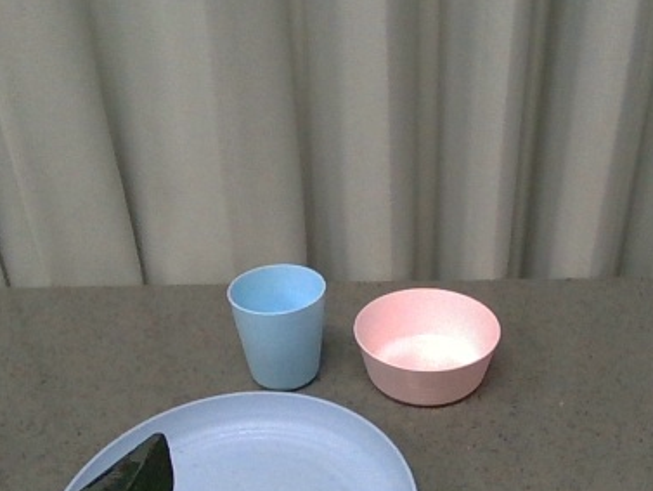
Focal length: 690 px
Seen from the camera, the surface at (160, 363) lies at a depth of 61 cm.
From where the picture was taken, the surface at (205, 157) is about 67 cm away.
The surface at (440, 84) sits 67 cm from the camera.
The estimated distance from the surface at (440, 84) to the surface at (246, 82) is 18 cm.
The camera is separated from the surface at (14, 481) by 49 cm.
